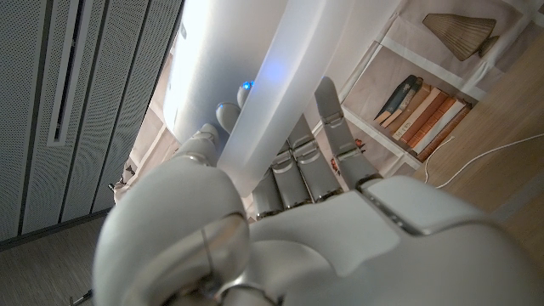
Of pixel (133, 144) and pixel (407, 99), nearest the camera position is pixel (407, 99).
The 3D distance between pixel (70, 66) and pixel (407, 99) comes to 5.0 feet.
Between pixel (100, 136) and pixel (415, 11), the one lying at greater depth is pixel (100, 136).
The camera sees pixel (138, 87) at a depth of 4.3 feet.
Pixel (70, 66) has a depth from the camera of 3.3 feet.
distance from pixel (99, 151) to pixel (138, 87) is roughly 1.7 feet
